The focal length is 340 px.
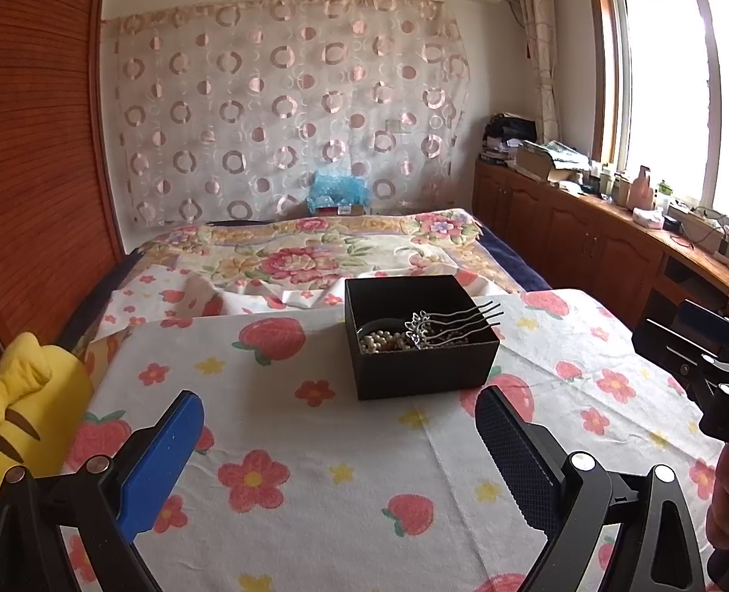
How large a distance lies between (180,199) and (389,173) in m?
1.375

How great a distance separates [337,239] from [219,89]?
128.1 centimetres

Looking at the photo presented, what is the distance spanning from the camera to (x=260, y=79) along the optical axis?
1656 millimetres

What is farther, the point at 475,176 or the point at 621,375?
the point at 475,176

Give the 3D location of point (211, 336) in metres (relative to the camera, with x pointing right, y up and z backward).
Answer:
(-0.179, -0.048, -0.371)

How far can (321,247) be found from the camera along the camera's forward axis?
4.248ft

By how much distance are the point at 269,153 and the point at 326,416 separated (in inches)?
77.67

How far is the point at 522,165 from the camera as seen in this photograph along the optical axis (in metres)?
1.775

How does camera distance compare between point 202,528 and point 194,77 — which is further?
point 194,77

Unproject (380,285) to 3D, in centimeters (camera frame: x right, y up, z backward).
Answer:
(1.8, 1.2, -37.9)

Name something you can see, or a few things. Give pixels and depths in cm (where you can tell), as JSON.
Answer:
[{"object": "strawberry-and-flower cloth", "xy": [341, 473], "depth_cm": 23.4}, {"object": "wooden wardrobe", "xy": [10, 142]}, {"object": "floral bedspread", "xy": [319, 252], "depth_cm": 125.5}]

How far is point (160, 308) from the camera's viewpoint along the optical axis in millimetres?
800

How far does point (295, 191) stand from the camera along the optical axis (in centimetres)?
207.7

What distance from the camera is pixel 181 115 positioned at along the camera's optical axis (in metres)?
1.633

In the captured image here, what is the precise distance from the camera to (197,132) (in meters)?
1.715

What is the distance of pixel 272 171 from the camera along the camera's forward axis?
196.7 cm

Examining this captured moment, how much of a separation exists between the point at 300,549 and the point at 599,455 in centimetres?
26.4

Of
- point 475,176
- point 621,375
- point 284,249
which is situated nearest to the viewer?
point 621,375
